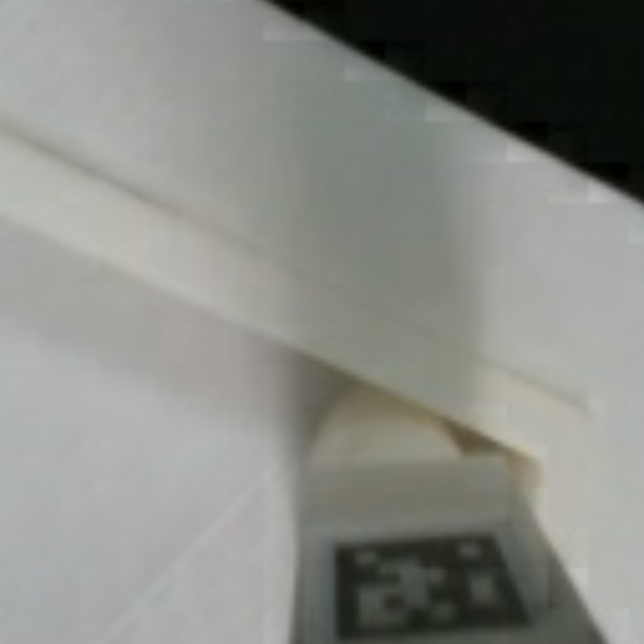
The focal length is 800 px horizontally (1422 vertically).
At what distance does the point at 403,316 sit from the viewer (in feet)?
0.411

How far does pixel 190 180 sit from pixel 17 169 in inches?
0.94

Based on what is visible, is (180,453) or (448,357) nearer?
(448,357)

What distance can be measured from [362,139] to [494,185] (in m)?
0.021

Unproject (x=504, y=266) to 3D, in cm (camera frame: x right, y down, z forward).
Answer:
(2.9, -0.5, 12.5)

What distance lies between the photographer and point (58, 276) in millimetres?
148

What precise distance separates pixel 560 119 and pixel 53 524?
0.104 meters

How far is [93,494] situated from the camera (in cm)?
15.2

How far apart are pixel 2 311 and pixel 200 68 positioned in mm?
52

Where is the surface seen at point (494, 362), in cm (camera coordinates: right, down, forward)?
(2.8, 0.4, 12.7)

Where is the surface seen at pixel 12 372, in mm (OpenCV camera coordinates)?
(-55, 5, 149)

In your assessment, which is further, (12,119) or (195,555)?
(195,555)

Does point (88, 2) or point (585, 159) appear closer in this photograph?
point (88, 2)

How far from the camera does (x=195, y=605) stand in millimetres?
155

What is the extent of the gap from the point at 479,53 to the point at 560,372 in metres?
0.041

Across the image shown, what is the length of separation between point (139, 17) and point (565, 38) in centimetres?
8.0

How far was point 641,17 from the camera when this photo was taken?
0.496 ft

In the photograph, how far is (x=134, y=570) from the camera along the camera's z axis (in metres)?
0.154

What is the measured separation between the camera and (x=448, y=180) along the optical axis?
12.3 centimetres

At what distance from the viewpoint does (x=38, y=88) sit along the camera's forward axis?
0.390 ft

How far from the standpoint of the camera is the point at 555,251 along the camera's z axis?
0.126 meters
